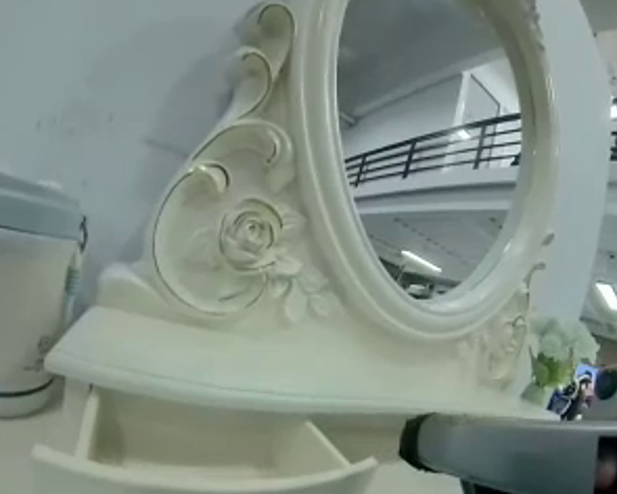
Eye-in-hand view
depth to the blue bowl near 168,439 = No blue bowl in this image
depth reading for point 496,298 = 48.7 centimetres
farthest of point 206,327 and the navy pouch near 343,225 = Can't see any navy pouch
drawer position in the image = 210,444
